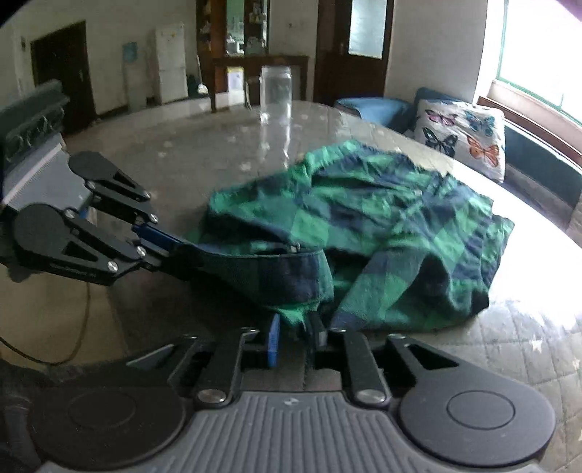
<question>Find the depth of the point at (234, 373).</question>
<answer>7.1 cm.</answer>
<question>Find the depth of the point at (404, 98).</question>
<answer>180.6 cm.</answer>
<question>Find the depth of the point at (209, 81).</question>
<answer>377.6 cm.</answer>
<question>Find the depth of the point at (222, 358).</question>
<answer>8.0 cm.</answer>
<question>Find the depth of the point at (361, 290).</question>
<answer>19.7 cm.</answer>
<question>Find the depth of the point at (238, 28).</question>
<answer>364.9 cm.</answer>
